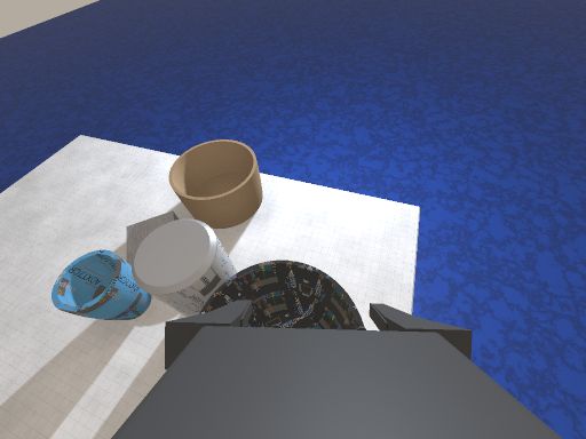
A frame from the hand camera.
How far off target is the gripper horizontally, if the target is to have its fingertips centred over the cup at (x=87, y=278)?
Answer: 21.3 cm
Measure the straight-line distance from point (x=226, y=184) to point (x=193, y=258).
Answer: 22.7 cm
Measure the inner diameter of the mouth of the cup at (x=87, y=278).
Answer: 5.1 cm
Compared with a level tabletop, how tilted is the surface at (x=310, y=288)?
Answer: 86 degrees
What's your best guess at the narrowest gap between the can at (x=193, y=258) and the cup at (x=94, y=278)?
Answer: 4.1 cm
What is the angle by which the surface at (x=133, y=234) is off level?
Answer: 0 degrees
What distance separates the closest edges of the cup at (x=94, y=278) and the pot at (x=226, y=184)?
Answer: 9.2 cm
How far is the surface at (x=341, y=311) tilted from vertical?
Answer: 3 degrees
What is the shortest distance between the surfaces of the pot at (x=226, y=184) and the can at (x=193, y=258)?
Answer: 6.7 cm
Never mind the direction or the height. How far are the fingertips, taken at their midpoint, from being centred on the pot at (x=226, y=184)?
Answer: 23.9 cm
